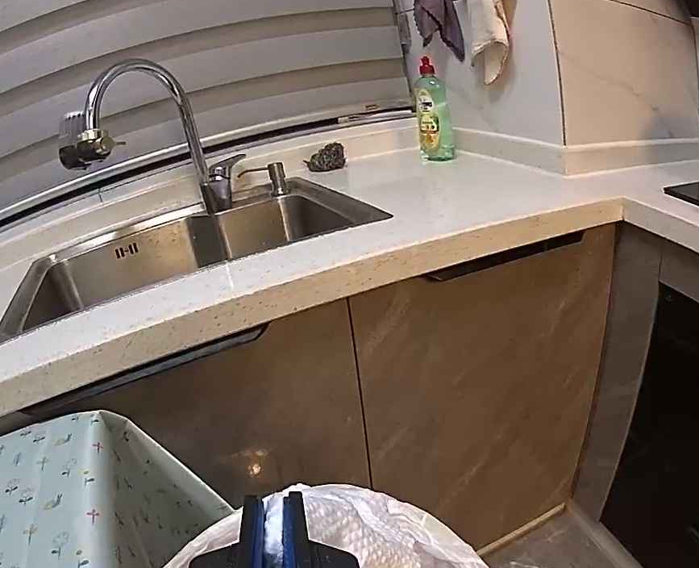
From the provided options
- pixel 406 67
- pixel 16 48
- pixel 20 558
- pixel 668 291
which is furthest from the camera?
pixel 406 67

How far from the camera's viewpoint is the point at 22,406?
0.448 m

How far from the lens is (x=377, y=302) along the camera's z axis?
615mm

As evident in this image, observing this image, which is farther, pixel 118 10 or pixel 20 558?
pixel 118 10

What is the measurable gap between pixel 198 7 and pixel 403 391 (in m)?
0.885

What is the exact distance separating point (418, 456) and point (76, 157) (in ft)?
2.356

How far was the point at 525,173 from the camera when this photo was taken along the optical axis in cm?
88.3

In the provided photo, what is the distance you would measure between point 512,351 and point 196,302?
0.486 m

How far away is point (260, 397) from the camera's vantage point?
1.941 ft

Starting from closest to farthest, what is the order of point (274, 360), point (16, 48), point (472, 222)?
point (274, 360)
point (472, 222)
point (16, 48)

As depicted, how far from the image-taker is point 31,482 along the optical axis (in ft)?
1.219

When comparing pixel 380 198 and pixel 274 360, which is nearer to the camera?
pixel 274 360

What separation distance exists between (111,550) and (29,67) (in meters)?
0.969

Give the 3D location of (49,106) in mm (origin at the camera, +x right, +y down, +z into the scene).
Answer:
(-597, -408, 869)

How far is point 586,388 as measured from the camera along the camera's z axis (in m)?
0.886

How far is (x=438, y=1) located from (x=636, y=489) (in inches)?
42.04

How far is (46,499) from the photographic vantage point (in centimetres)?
35.0

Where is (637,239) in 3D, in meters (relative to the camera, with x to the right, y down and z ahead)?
(0.478, -0.097, 0.734)

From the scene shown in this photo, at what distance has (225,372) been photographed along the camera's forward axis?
559 mm

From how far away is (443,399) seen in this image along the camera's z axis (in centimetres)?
72.4

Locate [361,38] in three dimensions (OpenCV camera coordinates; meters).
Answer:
(0.048, -0.600, 1.114)

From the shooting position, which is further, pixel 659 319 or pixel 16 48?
pixel 16 48

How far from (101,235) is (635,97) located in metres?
1.140
